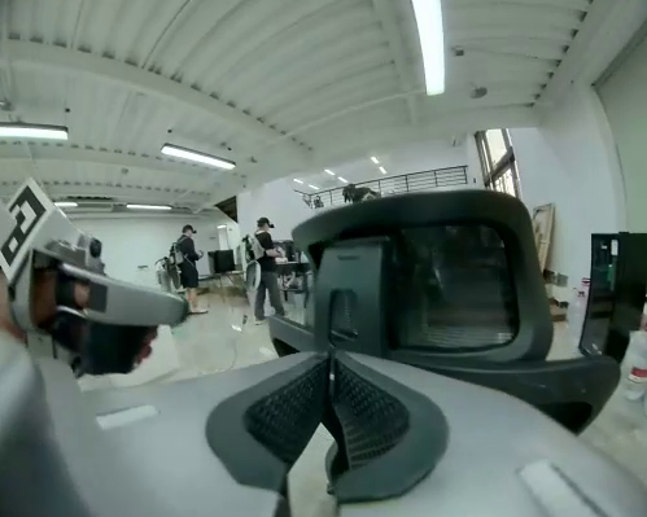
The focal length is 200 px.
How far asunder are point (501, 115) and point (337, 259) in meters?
3.654

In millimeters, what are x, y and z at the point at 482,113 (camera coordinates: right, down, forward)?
(2286, -2129, 1900)

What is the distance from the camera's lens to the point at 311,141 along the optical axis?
119.36 inches

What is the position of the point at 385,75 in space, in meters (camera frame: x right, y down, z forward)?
(0.636, -1.981, 1.570)

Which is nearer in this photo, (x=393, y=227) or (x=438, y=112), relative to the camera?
(x=393, y=227)

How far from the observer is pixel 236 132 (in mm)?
2418

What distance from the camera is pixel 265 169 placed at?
147.04 inches

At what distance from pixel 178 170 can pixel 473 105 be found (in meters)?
4.991

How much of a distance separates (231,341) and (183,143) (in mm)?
2908

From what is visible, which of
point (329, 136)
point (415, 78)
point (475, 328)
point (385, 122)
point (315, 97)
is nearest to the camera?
point (475, 328)

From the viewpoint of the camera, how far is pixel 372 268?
142 mm

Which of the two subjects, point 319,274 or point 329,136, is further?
point 329,136

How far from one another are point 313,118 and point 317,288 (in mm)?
2963

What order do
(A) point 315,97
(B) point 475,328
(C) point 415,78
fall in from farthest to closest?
1. (A) point 315,97
2. (C) point 415,78
3. (B) point 475,328

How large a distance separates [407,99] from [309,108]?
48.44 inches

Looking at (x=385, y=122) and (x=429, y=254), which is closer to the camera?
(x=429, y=254)

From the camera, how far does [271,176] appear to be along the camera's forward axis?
146.58 inches

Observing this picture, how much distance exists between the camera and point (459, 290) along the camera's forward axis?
15.6cm

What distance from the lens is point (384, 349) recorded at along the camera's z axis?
137 millimetres

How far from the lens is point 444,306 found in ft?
0.528

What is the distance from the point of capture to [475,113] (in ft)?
6.417

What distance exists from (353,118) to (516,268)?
307.8 cm

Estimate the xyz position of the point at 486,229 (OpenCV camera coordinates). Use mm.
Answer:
(142, -25, 137)
